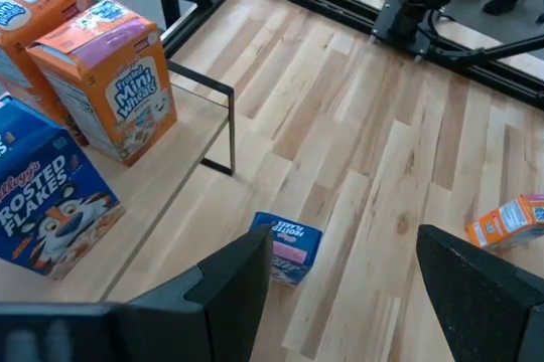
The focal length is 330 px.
With the gripper as reference, the orange cereal box at (27, 18) sits to the left.
The blue box at (295, 236) lies to the gripper's left.
To aim directly at the orange cereal box at (27, 18), the end effector must shift, in its own camera frame, up.
In this image, the depth of the blue box at (295, 236) is roughly 33.1cm.
